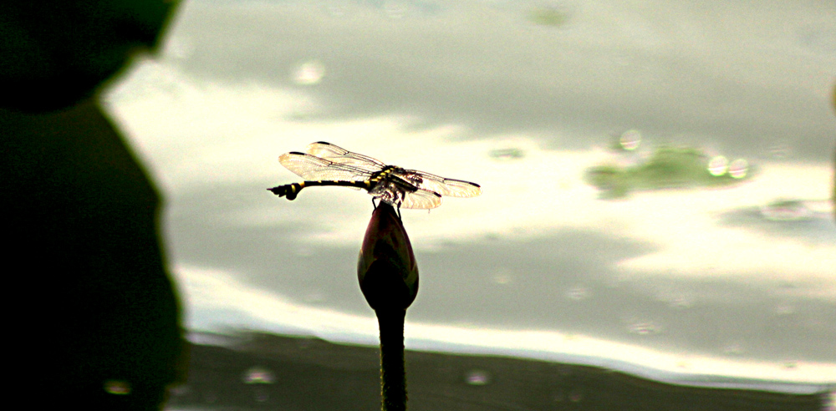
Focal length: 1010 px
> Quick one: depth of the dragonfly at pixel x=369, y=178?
Its depth is about 42.1 cm.
